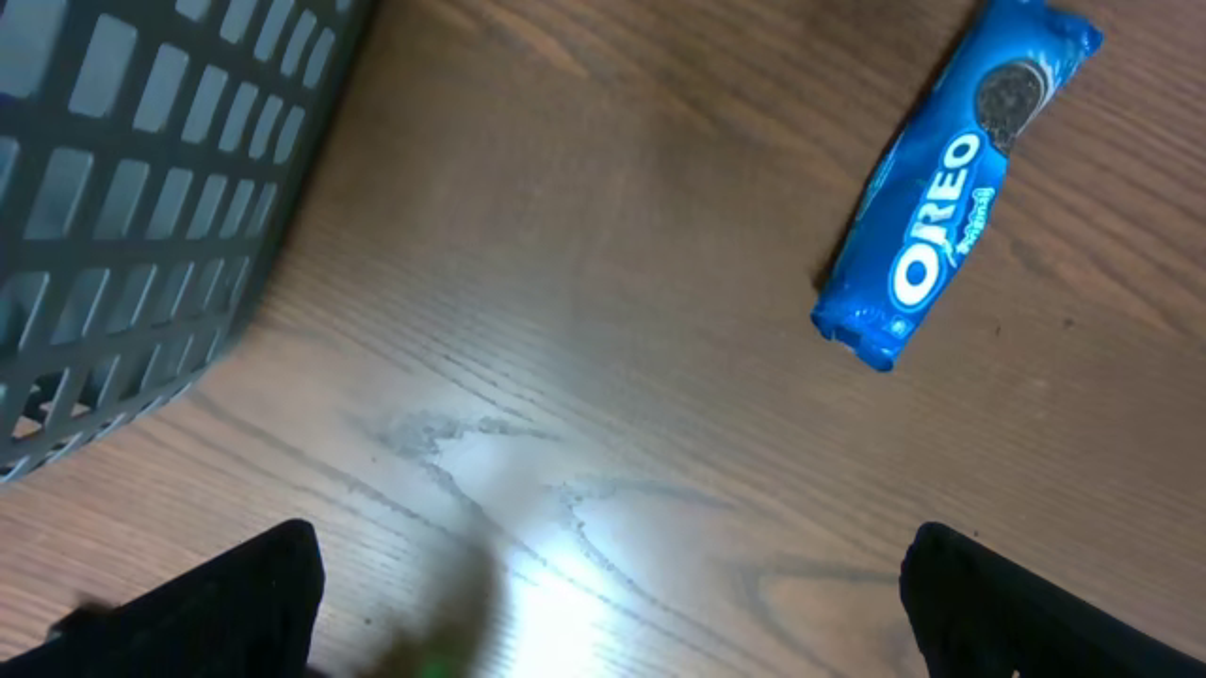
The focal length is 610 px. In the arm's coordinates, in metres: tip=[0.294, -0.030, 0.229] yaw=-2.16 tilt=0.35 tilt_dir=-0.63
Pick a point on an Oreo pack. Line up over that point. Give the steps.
Oreo pack: pixel (952, 179)
Spot straight below the gripper: (598, 356)
Gap right in the picture ≈ 0.167 m
Gap up in the picture ≈ 0.092 m
Picture right, in the arm's axes = (cos(yaw), sin(yaw)) = (cos(-2.16), sin(-2.16)) = (-0.556, -0.831)
Picture up, in the arm's axes = (-sin(yaw), cos(yaw)) = (0.831, -0.556)
Move = gap right · picture right + gap up · picture up = 0.167 · (-0.556, -0.831) + 0.092 · (0.831, -0.556) = (-0.016, -0.190) m
Goal = tip + move = (0.294, -0.030) + (-0.016, -0.190) = (0.278, -0.220) m
Length of the move = √((-0.016)² + (-0.190)²) = 0.191 m
Lined up already (within 0.02 m)? 0.191 ≥ 0.02, so no
